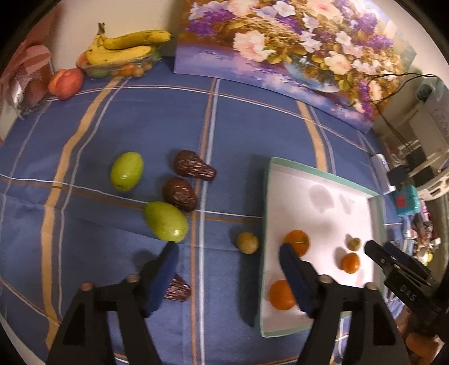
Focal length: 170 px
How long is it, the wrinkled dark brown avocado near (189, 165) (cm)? ~5.0 cm
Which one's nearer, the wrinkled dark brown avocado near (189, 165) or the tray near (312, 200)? The wrinkled dark brown avocado
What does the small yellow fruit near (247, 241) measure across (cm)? ~2.5 cm
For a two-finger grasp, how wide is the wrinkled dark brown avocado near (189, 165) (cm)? ~2.8 cm
